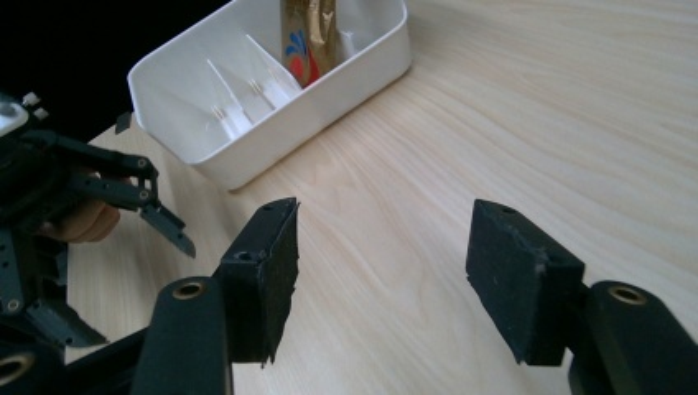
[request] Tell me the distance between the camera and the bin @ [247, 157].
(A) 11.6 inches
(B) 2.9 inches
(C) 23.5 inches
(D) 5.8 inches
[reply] (A)
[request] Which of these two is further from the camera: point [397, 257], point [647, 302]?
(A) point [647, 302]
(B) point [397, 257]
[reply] (B)
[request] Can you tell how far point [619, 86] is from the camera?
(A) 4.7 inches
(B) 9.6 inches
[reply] (B)
